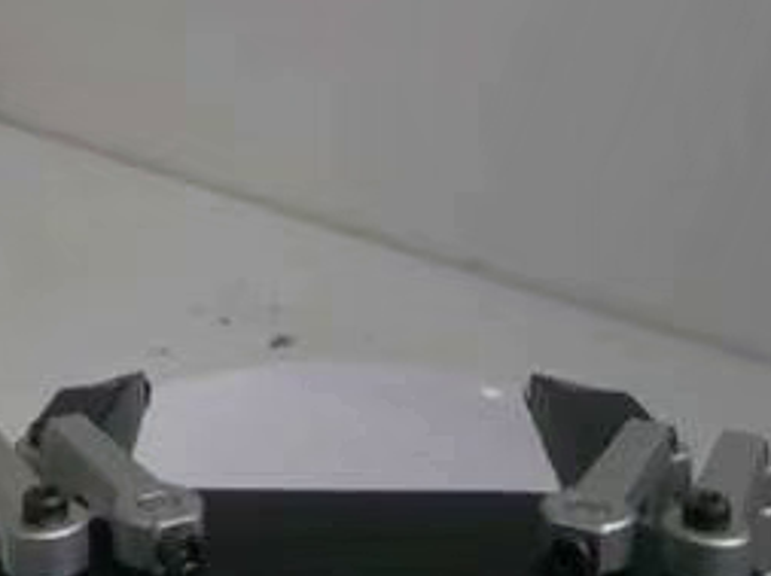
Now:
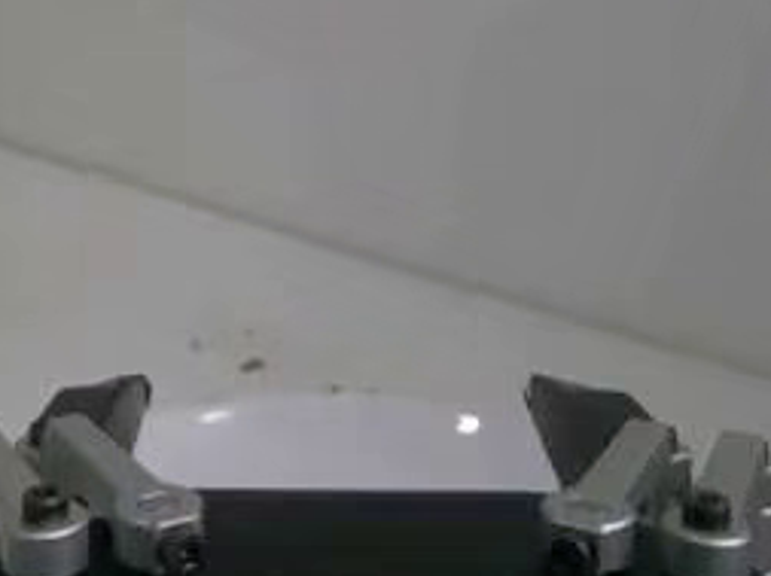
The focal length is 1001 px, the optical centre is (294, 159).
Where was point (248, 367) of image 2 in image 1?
[271, 343]
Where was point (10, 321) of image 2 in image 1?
[43, 293]
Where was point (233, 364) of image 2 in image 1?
[254, 339]
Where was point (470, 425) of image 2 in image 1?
[494, 395]
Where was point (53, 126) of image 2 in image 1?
[84, 114]
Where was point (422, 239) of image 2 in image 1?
[446, 229]
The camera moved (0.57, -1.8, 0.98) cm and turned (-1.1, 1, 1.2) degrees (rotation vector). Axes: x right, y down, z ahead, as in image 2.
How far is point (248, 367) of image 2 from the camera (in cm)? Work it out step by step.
In image 1: (271, 343)
Lens distortion: small
Corrected for the turn = (271, 343) rotated by (1.1, -1, -1.2) degrees = (257, 324)
Disparity in y = 324 − 367 = -43 px
Pixels from centre = 324 − 159 = 165 px
Depth = (focal length × move down − pixels from centre × move ahead) / disparity = (1001 × (-1.8) − 165 × 0.98) / (-43) = (-1801.8 − 161.7) / (-43) = -1963.5 / (-43) = 45.7 cm
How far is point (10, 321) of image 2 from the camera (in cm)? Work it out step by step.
In image 1: (43, 293)
Lens distortion: small
Corrected for the turn = (43, 293) rotated by (1.1, -1, -1.2) degrees = (28, 279)
Disparity in y = 279 − 321 = -42 px
Pixels from centre = 279 − 159 = 120 px
Depth = (focal length × move down − pixels from centre × move ahead) / disparity = (1001 × (-1.8) − 120 × 0.98) / (-42) = (-1801.8 − 117.6) / (-42) = -1919.4 / (-42) = 45.7 cm
